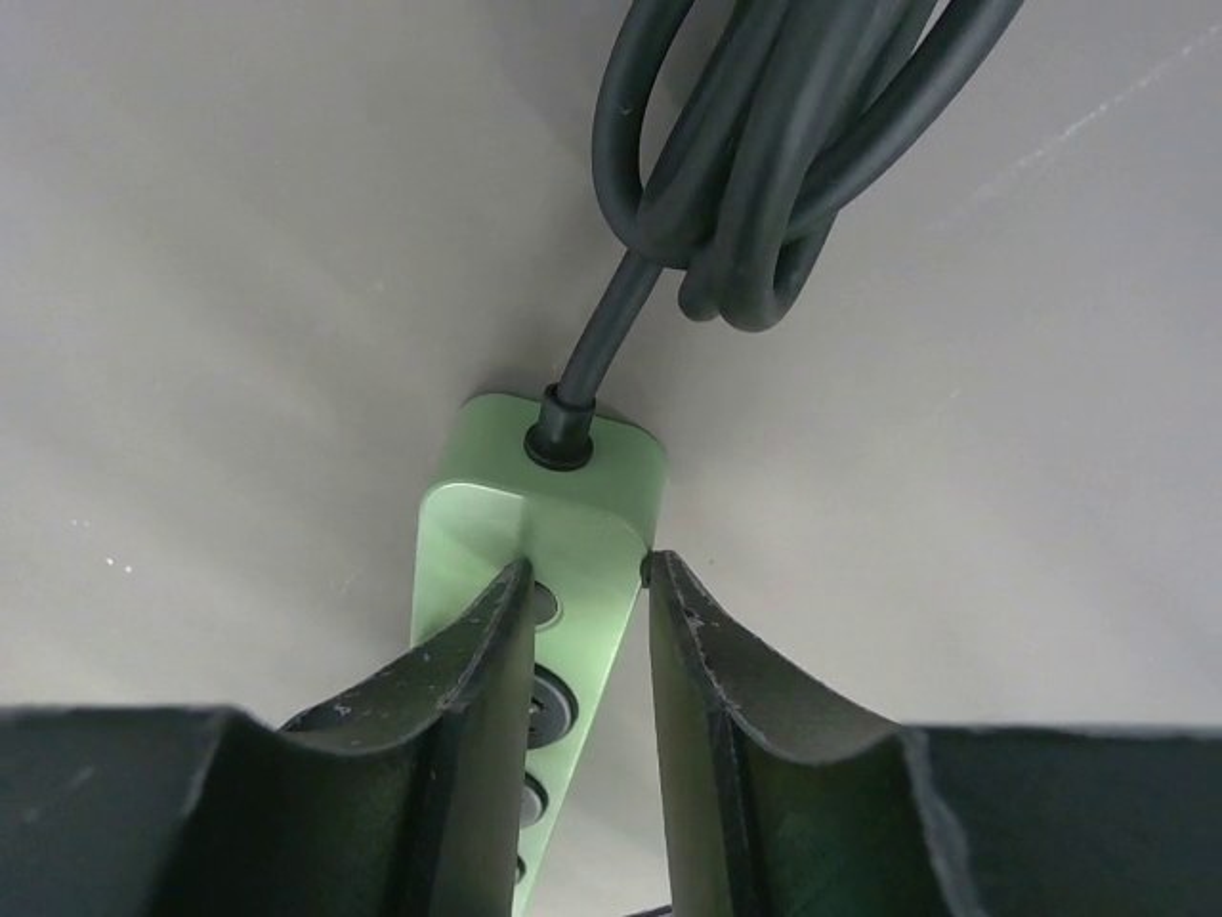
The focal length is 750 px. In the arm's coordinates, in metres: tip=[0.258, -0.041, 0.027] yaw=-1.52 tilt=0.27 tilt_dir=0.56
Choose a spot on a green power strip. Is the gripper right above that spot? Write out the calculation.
Green power strip: pixel (493, 507)
Where the gripper would land: (592, 566)
Offset right in the image ≈ -0.017 m
Offset up in the image ≈ 0.018 m
Image right, in the arm's axes = (cos(yaw), sin(yaw)) = (cos(-1.52), sin(-1.52)) = (0.051, -0.999)
Image up, in the arm's axes = (-sin(yaw), cos(yaw)) = (0.999, 0.051)
Move = offset right × image right + offset up × image up = -0.017 × (0.051, -0.999) + 0.018 × (0.999, 0.051) = (0.017, 0.018) m
New position = tip + move = (0.258, -0.041) + (0.017, 0.018) = (0.275, -0.023) m
Length of the move = √(0.017² + 0.018²) = 0.025 m
Lined up (within 0.02 m)? 0.025 ≥ 0.02, so no
